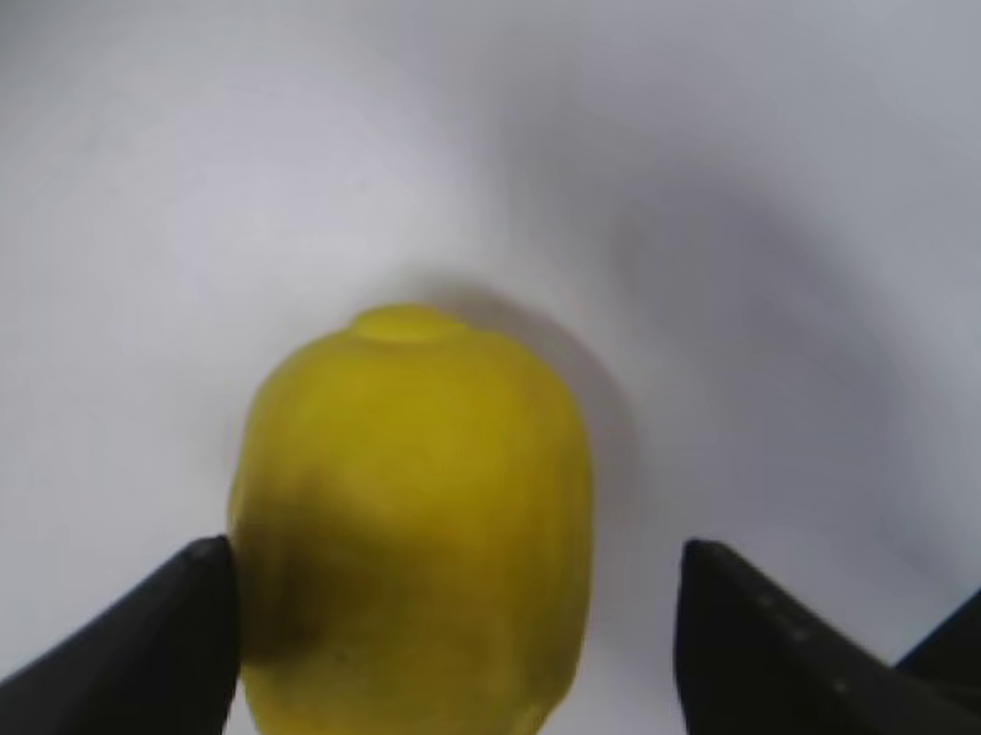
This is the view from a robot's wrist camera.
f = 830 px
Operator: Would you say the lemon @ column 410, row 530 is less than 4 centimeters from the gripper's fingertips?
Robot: Yep
